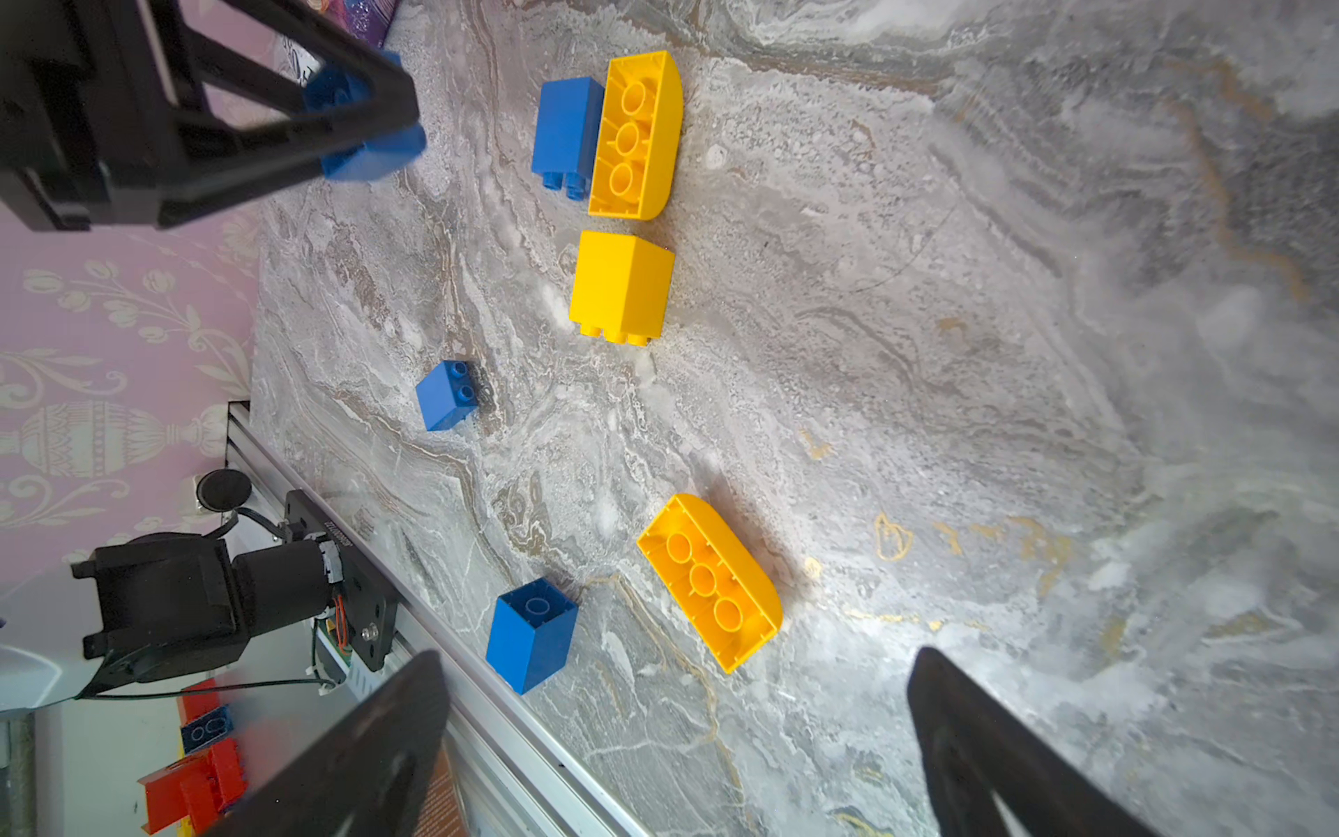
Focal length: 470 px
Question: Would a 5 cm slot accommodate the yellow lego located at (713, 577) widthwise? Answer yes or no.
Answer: yes

